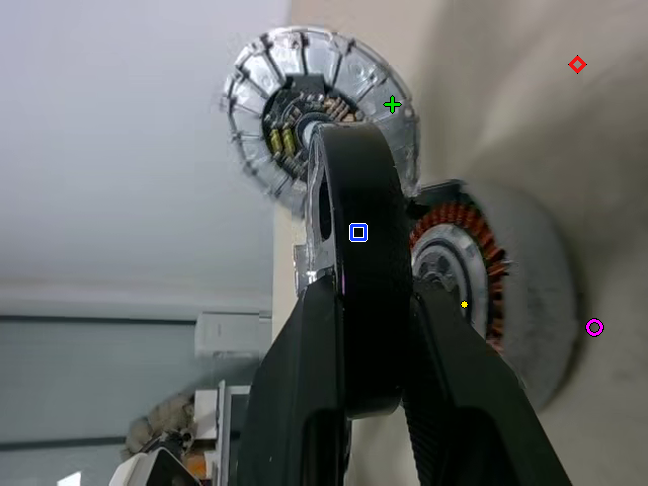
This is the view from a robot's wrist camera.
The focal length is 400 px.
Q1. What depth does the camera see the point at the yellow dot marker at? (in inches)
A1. 5.3

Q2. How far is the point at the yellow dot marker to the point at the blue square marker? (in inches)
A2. 3.0

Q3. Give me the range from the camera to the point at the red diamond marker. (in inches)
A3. 4.8

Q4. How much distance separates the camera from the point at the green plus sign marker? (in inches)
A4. 5.7

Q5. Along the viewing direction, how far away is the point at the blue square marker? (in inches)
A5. 2.9

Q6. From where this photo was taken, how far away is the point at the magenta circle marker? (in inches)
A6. 4.5

